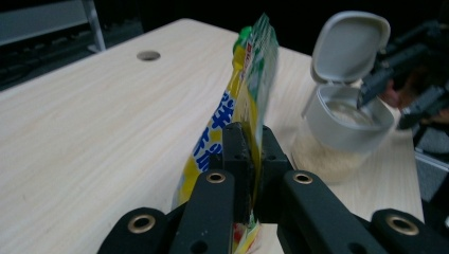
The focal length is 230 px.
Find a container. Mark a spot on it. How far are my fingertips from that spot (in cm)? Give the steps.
Where the fingertips would meet: pixel (244, 142), depth ≈ 11.4 cm
Container: pixel (342, 131), depth ≈ 22.8 cm
Forward = object depth - fingertip depth = 22.8 - 11.4 = 11.4 cm
Right of the fingertips ≈ 10.8 cm
Down from the fingertips ≈ -0.3 cm
Total distance = √(forward² + right² + down²) = √(11.4² + 10.8² + (-0.3)²) = 15.7 cm
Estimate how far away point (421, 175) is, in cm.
119.1
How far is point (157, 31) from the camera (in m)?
0.59
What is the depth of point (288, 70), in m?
0.51
